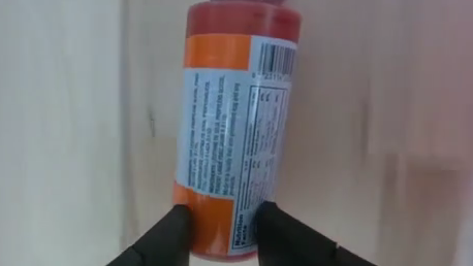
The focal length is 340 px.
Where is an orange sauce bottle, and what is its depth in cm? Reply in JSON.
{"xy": [231, 118], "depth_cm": 8.8}
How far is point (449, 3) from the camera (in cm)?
10.2
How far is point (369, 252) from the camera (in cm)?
12.4
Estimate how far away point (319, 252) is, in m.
0.071
